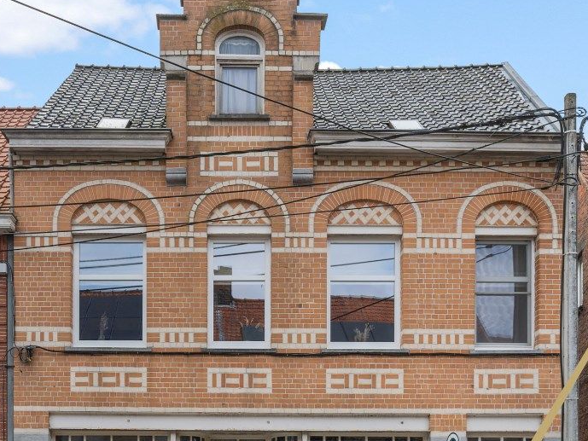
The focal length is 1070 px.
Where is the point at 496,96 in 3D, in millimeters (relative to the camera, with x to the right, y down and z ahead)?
(3215, -1954, 17174)

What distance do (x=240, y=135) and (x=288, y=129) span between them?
0.69m

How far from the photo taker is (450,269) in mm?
15032

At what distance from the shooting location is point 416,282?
15.0 m

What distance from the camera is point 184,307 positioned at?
15.0m

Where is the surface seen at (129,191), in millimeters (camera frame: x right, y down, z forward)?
(-2337, -405, 15219)

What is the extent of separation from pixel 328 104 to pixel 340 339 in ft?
14.5

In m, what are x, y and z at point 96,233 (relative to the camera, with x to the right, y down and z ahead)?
(-2.81, 0.19, 15.19)

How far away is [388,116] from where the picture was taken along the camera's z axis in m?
16.8

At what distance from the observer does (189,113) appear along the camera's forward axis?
15419 millimetres

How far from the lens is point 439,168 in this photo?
15.1m

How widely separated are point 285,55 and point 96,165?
123 inches

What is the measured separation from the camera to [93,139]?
15065 millimetres

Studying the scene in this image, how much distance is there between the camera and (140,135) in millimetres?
15013

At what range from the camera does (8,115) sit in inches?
767

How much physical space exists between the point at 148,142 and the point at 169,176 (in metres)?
0.54

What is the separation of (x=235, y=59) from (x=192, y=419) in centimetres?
520

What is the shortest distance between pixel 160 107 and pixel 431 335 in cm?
556
